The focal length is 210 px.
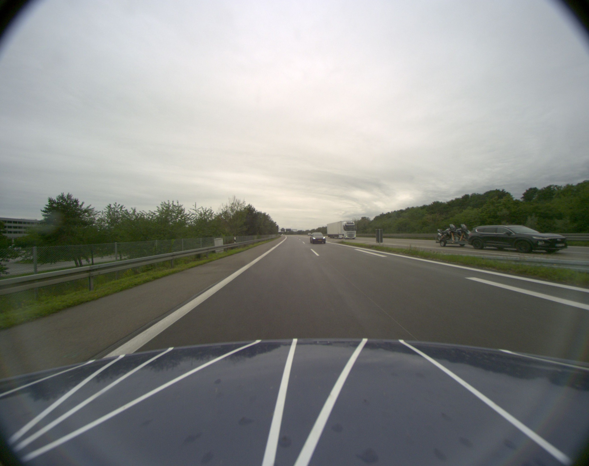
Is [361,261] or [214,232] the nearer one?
[361,261]

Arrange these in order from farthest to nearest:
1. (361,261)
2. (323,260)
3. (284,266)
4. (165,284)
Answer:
(323,260), (361,261), (284,266), (165,284)

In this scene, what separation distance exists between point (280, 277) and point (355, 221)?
65.5 m

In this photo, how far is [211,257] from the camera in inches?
633

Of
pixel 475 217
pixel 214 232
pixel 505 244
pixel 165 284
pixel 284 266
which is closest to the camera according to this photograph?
pixel 165 284

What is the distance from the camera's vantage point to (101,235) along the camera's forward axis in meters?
34.9

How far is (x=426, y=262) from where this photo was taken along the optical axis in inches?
405

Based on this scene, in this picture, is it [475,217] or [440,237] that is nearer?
[440,237]

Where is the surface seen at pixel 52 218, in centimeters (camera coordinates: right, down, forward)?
(-3248, -221, 2759)

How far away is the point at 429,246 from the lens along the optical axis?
62.8 ft

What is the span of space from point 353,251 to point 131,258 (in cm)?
2223

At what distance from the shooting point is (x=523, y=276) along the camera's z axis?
6549 millimetres

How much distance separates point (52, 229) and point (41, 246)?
2563 millimetres

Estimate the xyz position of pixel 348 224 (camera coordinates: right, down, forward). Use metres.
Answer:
(11.88, -2.38, 46.17)

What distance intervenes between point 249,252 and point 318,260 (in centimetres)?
911

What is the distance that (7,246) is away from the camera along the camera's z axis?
27.0 m

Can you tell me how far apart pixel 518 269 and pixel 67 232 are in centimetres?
4501

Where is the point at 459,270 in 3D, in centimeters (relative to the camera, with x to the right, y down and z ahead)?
(642, 136, 810)

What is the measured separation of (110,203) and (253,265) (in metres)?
41.8

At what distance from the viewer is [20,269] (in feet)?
19.7

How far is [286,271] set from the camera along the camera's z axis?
29.9ft

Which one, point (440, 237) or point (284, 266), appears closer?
point (284, 266)

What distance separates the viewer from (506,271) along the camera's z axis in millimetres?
7112
